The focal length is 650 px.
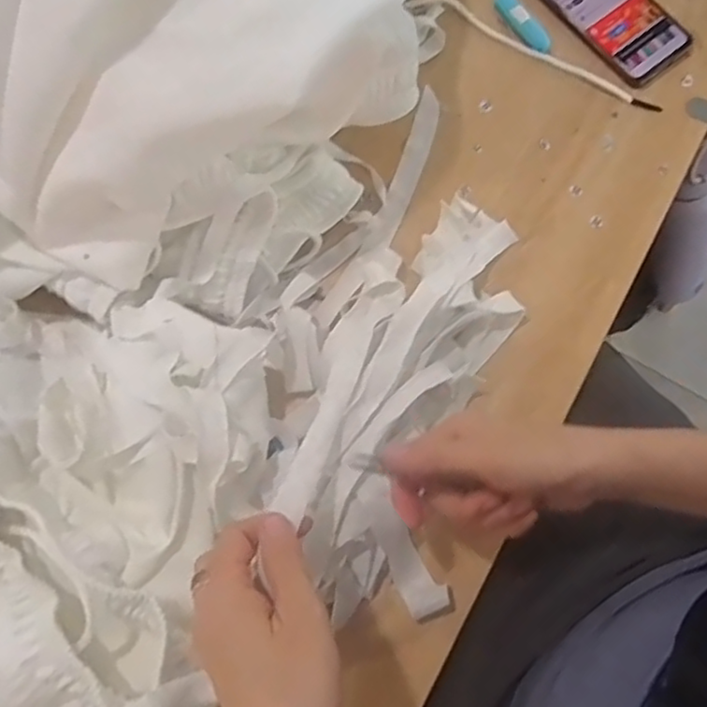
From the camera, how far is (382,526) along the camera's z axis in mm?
417

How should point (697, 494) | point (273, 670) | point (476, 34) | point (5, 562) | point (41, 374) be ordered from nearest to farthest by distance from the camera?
point (273, 670), point (697, 494), point (5, 562), point (41, 374), point (476, 34)

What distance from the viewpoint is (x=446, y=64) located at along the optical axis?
52.9cm

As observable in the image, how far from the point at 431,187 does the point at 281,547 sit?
30.2 centimetres

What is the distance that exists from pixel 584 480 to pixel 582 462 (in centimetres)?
1.0

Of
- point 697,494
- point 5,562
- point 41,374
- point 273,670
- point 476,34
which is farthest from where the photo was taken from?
point 476,34

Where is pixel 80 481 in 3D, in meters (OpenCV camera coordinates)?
(-0.172, 0.079, 0.452)

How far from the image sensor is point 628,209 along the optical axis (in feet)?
1.63

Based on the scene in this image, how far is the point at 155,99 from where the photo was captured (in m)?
0.35

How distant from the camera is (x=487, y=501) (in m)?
0.37

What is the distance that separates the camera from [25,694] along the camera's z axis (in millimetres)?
414

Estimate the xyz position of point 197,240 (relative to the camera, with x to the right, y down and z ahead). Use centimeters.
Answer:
(-10.4, -7.8, 45.0)

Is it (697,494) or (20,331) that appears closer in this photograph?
(697,494)

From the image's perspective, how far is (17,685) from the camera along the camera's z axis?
41.3 centimetres

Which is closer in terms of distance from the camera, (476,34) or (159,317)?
(159,317)

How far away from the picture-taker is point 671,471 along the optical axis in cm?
33.7

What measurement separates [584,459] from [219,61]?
0.29 m

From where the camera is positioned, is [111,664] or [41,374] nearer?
[111,664]

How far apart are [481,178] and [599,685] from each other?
359 mm

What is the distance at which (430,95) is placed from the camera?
0.53 m

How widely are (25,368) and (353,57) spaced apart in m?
0.31

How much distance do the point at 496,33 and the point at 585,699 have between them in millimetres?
502

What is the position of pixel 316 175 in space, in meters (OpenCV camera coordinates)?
(-0.026, -0.134, 0.479)
